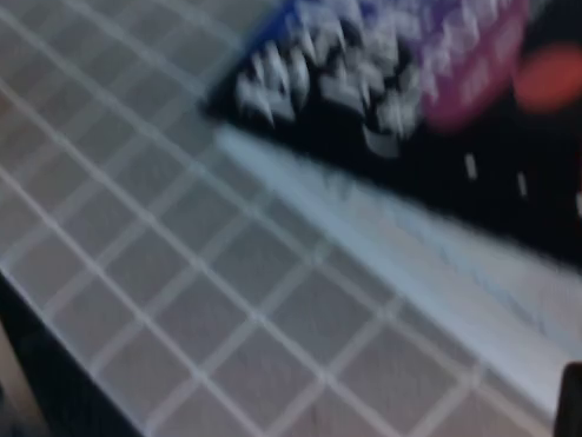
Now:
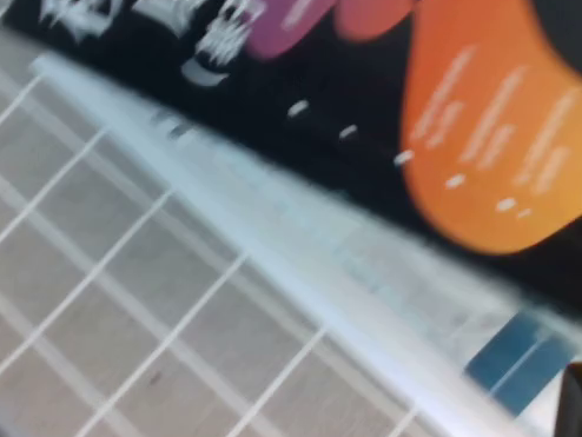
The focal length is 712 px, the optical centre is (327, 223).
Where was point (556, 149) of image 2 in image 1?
out of view
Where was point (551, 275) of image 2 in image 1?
out of view
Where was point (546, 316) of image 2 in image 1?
out of view
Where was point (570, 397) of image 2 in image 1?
on the gripper
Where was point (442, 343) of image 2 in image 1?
out of view
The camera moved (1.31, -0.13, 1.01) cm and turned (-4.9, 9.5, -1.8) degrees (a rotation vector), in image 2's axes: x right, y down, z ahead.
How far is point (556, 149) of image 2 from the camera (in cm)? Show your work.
Match in image 1: out of view, so can't triangulate
Estimated depth ≈ 20.4 cm
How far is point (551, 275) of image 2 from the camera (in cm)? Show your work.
Match in image 1: out of view, so can't triangulate
Estimated depth ≈ 19.7 cm
